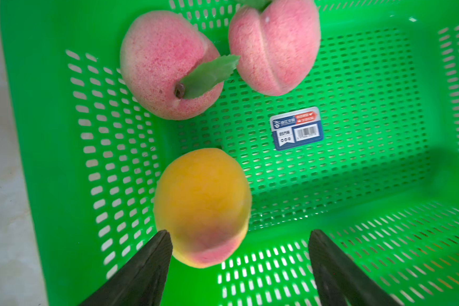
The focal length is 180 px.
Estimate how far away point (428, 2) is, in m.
0.19
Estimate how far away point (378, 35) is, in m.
0.20
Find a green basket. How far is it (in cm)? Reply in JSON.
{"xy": [390, 185], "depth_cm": 19.7}
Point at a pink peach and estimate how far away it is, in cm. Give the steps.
Location: (275, 38)
Opposite edges: (262, 11), (300, 82)
Size in pixels = √((300 − 262)² + (82 − 11)²) = 81 px
Actual size ≈ 5.4 cm
Depth = focal length × actual size ÷ size in pixels = 180 × 5.4 ÷ 81 = 12.0 cm
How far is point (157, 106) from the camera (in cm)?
12.2
